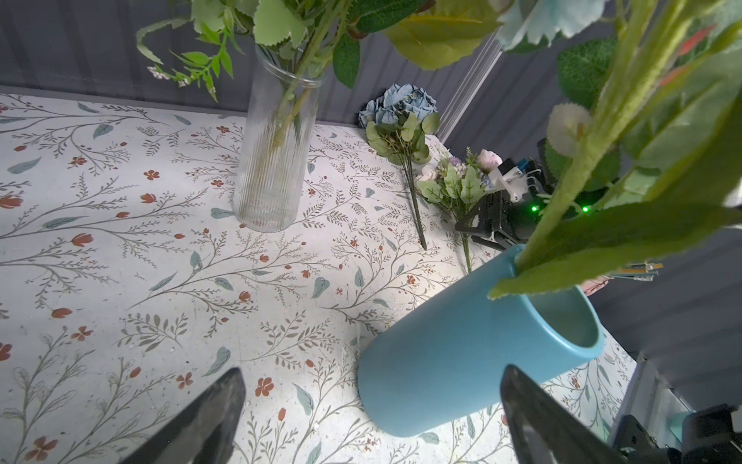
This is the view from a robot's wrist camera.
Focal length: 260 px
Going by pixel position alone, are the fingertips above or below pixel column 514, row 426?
above
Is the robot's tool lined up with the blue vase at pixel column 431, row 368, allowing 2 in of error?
nope
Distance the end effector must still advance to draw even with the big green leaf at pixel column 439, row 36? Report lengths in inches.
roughly 9 in
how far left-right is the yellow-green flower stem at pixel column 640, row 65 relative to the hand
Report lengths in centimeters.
right: 9 cm
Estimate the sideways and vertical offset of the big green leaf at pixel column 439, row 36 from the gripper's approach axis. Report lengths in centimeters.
right: 7 cm and up: 13 cm
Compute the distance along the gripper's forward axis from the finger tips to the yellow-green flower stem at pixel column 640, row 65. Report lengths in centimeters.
roughly 4 cm
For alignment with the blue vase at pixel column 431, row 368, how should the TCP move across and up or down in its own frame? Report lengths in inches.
right: 2 in and down: 3 in
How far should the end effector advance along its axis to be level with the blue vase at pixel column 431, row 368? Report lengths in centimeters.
roughly 7 cm
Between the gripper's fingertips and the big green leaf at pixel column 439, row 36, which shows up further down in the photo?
the gripper's fingertips
